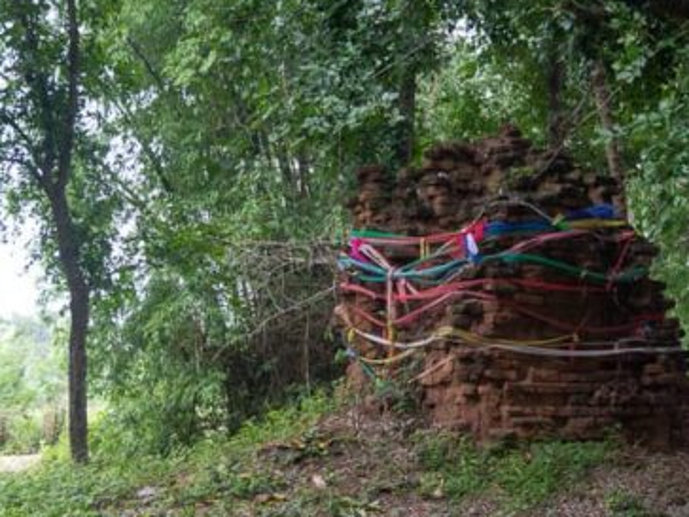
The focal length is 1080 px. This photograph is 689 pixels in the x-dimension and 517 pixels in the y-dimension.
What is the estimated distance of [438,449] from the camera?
7.08 m

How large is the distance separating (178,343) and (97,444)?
2.88m

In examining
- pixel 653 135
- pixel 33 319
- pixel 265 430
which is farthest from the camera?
pixel 33 319

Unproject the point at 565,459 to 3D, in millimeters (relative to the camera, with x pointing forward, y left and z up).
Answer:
(6666, -1386, -1262)

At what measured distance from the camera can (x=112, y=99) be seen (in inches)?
466

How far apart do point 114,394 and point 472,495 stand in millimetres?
7313

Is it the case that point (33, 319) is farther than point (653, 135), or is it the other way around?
point (33, 319)

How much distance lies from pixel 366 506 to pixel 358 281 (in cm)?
238

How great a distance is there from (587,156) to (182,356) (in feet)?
15.8

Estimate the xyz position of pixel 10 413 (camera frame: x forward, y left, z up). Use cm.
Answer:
(1867, 563, -264)

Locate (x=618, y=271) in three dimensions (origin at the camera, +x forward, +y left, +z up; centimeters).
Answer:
(744, -191, -9)

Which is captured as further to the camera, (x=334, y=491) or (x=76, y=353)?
(x=76, y=353)

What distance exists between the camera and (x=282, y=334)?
1183 centimetres

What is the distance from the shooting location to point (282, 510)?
6444 mm

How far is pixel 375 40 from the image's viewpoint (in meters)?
6.58

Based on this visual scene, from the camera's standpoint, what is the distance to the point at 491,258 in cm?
717

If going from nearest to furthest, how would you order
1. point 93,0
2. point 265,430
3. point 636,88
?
1. point 636,88
2. point 265,430
3. point 93,0

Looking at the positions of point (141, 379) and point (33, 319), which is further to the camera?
point (33, 319)

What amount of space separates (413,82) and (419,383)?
2.43m

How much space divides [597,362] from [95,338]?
24.4ft

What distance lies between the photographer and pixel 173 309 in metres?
11.3

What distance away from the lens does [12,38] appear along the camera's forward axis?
10.2 m

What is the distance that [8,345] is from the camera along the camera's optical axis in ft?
75.4
